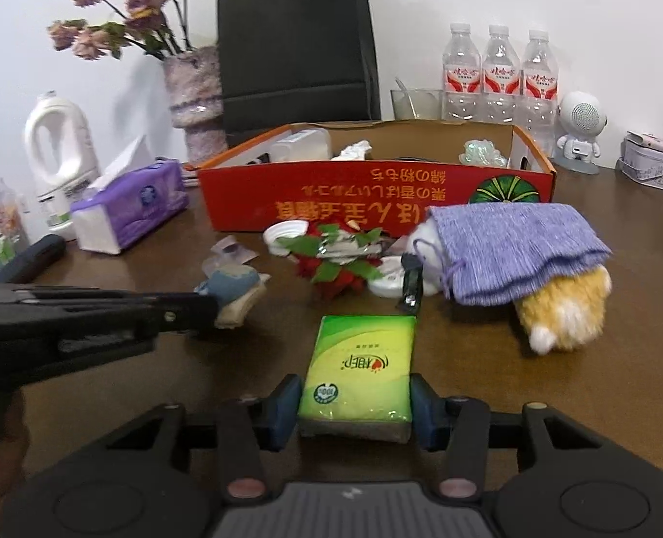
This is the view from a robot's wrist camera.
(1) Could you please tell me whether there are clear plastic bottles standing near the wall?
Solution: Yes, clear plastic bottles are standing near the wall.
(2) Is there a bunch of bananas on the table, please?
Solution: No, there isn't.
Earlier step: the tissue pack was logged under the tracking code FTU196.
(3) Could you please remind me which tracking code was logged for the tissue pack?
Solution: The tissue pack was logged under the tracking code FTU196.
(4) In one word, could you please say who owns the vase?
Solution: Unknown
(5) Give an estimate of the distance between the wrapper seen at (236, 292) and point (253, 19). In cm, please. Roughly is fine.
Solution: 51
